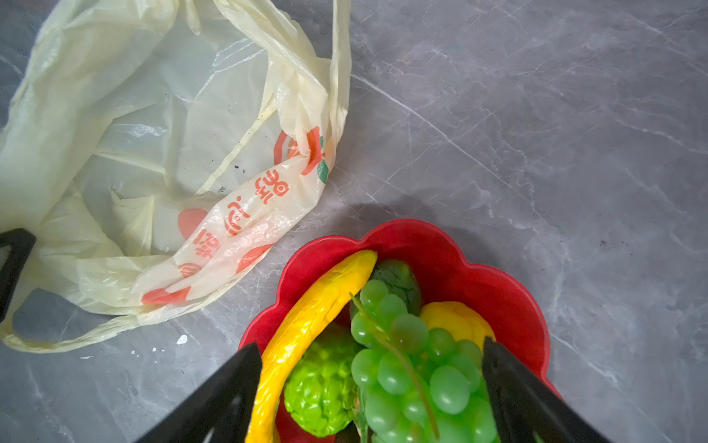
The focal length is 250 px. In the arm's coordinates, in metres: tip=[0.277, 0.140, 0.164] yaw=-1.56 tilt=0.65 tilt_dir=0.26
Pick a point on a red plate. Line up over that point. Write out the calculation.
Red plate: pixel (414, 242)
Spot straight below the gripper: (382, 323)
Gap right in the image ≈ 0.019 m
Gap up in the image ≈ 0.046 m
Image right, in the arm's axes = (cos(yaw), sin(yaw)) = (cos(-1.56), sin(-1.56)) = (0.011, -1.000)
Image up, in the arm's axes = (-sin(yaw), cos(yaw)) = (1.000, 0.011)
Move = gap right × image right + gap up × image up = 0.019 × (0.011, -1.000) + 0.046 × (1.000, 0.011) = (0.046, -0.018) m
Target = tip + move = (0.277, 0.140) + (0.046, -0.018) = (0.323, 0.122) m
Distance to move = √(0.046² + (-0.018)²) = 0.049 m
Lined up to begin with (within 0.02 m)? 0.049 ≥ 0.02, so no
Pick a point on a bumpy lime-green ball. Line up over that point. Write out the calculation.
Bumpy lime-green ball: pixel (320, 386)
Spot straight below the gripper: (382, 323)
Gap right in the image ≈ -0.050 m
Gap up in the image ≈ -0.049 m
Image right, in the arm's axes = (cos(yaw), sin(yaw)) = (cos(-1.56), sin(-1.56)) = (0.011, -1.000)
Image up, in the arm's axes = (-sin(yaw), cos(yaw)) = (1.000, 0.011)
Move = gap right × image right + gap up × image up = -0.050 × (0.011, -1.000) + (-0.049) × (1.000, 0.011) = (-0.050, 0.049) m
Target = tip + move = (0.277, 0.140) + (-0.050, 0.049) = (0.227, 0.189) m
Distance to move = √((-0.050)² + 0.049²) = 0.070 m
Lined up to begin with (within 0.02 m)? 0.070 ≥ 0.02, so no
